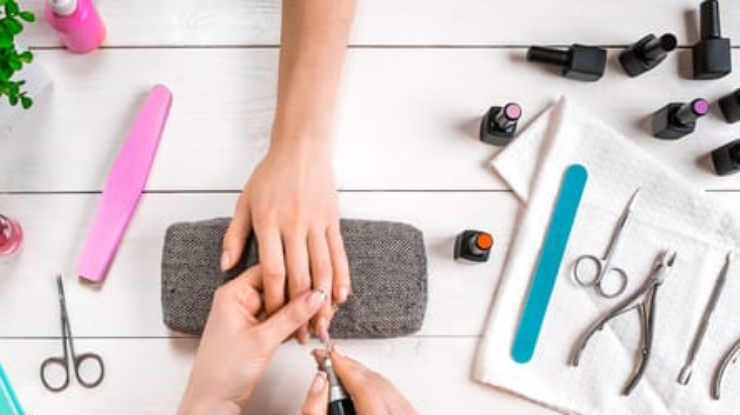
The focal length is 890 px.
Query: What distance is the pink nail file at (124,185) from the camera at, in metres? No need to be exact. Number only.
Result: 0.78
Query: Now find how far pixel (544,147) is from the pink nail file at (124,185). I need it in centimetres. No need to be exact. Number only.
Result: 37
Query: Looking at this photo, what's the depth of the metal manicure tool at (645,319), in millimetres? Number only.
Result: 767
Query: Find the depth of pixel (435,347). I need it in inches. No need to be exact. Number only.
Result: 31
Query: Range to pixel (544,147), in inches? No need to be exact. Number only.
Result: 31
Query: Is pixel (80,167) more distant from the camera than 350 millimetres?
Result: yep
